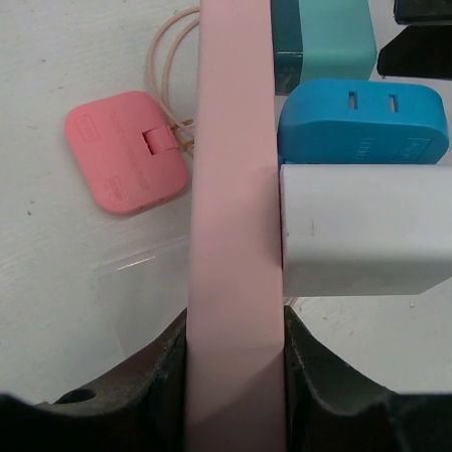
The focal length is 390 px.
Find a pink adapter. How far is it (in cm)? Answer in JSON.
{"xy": [123, 145], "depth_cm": 22.2}
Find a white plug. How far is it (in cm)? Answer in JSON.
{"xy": [369, 229], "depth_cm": 10.0}
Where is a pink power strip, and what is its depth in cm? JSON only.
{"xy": [235, 407], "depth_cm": 9.9}
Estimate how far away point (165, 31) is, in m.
0.252
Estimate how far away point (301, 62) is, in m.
0.161
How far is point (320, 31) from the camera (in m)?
0.162
